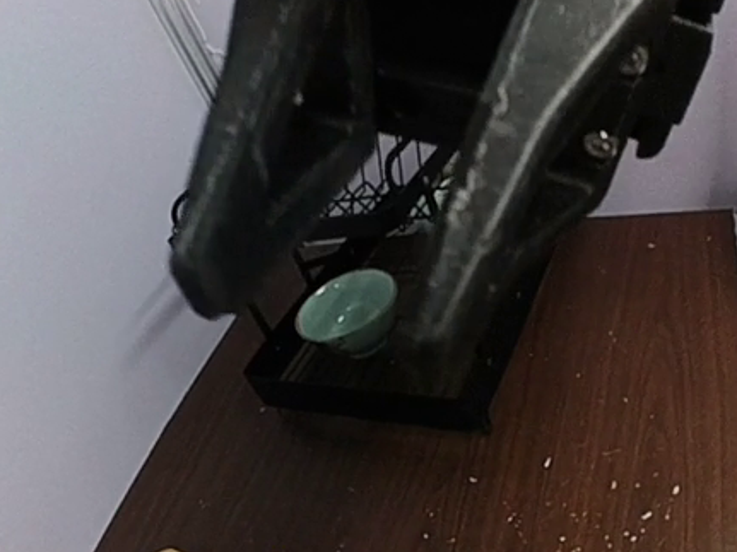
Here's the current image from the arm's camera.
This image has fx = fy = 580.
How far is pixel 286,301 from where the picture was taken (centimetres)? Number only.
84.5

Distance of pixel 301,469 from the lens (centimetres)? Number only.
57.9

Which one is farther, camera-wise: pixel 399,534 or pixel 262,392?
pixel 262,392

Tell me the distance between pixel 286,301 and pixel 301,469. Report lengths in centimetres. Number only.
31.6

What depth would a depth sensor at the camera report for pixel 570,159 (centimetres)? Number only.
10.7

Please determine how far apart pixel 570,433 and pixel 399,534 are. Report lengths in centimetres. Number only.
17.9

Which object lies further away from the lens, pixel 621,486 or pixel 570,433?
pixel 570,433

